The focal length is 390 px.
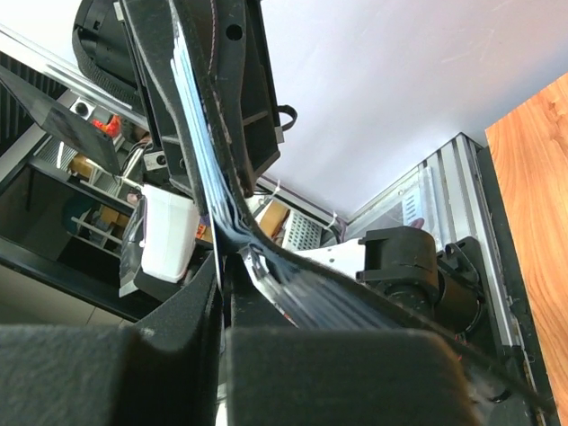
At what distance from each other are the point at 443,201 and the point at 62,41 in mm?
685

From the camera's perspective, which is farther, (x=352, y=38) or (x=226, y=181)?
(x=352, y=38)

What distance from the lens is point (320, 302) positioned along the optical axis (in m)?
0.095

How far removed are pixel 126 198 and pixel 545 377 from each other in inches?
172.99

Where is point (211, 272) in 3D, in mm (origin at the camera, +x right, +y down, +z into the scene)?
(-22, 18, 116)

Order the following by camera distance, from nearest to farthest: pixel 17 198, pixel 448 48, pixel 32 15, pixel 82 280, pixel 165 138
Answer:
1. pixel 165 138
2. pixel 448 48
3. pixel 32 15
4. pixel 82 280
5. pixel 17 198

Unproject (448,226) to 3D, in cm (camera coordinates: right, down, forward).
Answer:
(23.1, 2.0, 57.5)

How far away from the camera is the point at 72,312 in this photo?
3817 mm

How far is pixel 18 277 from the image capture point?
3582 millimetres

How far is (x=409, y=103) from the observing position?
2.071ft

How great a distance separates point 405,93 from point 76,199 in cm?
453.4

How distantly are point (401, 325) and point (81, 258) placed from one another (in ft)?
15.565

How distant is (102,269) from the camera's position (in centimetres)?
423.7

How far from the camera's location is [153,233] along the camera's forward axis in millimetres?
418

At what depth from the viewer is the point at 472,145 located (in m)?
0.646

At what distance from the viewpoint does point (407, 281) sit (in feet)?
1.290

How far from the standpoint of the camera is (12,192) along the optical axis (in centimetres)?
400.0

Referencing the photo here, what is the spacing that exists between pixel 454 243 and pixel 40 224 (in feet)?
15.441

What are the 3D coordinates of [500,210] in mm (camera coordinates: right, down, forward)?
(279, -3, 532)

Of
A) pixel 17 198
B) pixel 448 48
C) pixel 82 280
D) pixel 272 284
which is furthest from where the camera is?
pixel 17 198

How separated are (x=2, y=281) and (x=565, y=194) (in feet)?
14.807

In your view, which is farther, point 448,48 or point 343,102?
point 343,102

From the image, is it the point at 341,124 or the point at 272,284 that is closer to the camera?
the point at 272,284
